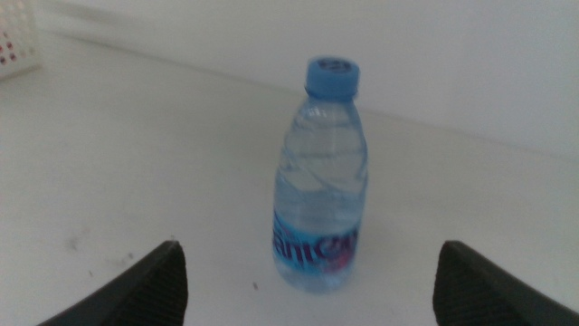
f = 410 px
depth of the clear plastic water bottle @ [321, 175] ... 25.7 cm
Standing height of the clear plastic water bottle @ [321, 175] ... 16.2 cm
